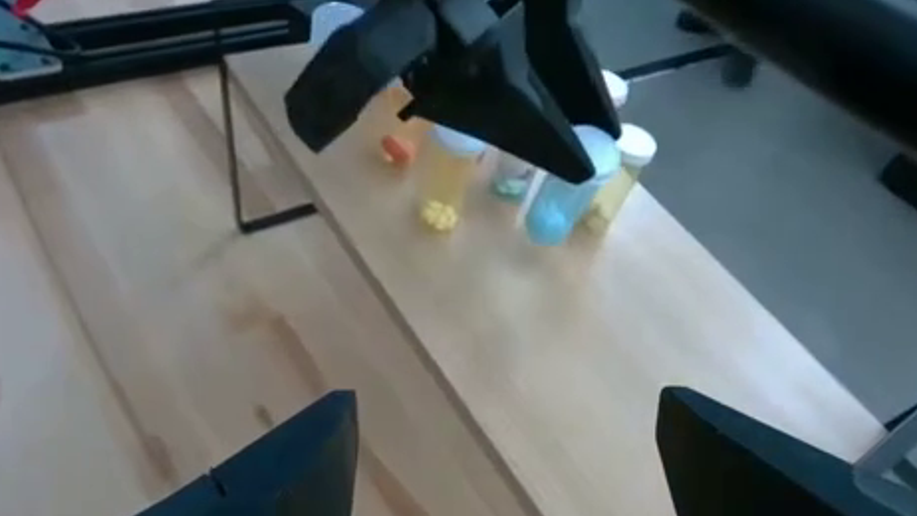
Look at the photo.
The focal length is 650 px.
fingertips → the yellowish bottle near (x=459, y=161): 9.1 inches
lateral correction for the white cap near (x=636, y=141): right
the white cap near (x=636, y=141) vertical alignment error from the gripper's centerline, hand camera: 0.8 inches up
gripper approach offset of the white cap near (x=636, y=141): 9.9 inches
